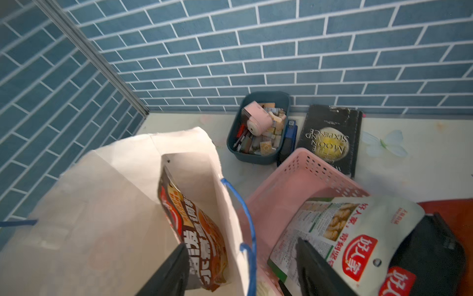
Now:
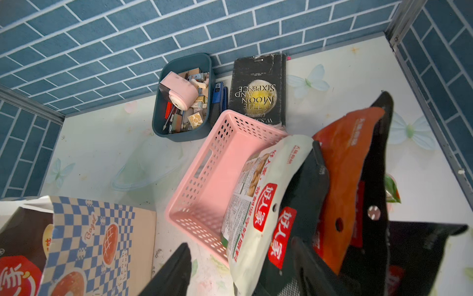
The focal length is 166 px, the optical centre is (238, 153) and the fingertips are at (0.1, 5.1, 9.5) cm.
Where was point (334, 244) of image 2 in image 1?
out of view
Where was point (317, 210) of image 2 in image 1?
[453, 285]
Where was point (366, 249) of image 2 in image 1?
out of view
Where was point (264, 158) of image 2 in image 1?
[348, 207]
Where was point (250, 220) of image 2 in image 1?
[337, 265]
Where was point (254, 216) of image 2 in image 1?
[344, 262]
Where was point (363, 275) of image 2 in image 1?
out of view
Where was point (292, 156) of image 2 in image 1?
[399, 218]
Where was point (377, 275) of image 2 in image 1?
out of view
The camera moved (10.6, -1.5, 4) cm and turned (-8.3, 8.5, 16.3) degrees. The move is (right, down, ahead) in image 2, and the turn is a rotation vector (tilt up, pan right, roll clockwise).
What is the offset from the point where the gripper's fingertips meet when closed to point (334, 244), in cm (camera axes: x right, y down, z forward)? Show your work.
Same point in image 1: out of view, so can't triangulate
Estimated depth ~ 11.6 cm
Right of the camera ~ 6.7 cm
Down from the camera ~ 5.9 cm
Offset = (right, down, depth) - fingertips = (6.7, 5.9, 11.6) - (0.1, 5.1, 9.5) = (6.6, 0.8, 2.1) cm
Between the fingers? no
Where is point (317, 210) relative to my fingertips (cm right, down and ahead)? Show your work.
Same point in image 1: (453, 285)
Lens distortion: small
Without the rotation = (453, 285) rotated by (8.3, -8.5, -16.3) degrees = (405, 187)
Parallax in x = 405 - 317 = 88 px
Pixels from centre = 405 - 238 = 167 px
Depth = (focal length * move right - pixels from centre * move ahead) / parallax = (166 * 10.6 - 167 * 4) / 88 = (1759.6 - 668) / 88 = 1091.6 / 88 = 12.4 cm
Right of the camera ~ 5.9 cm
Down from the camera ~ 4.0 cm
Offset = (right, down, depth) - fingertips = (5.9, 4.0, 12.4) - (0.1, 5.1, 9.5) = (5.8, -1.1, 2.9) cm
Between the fingers? no
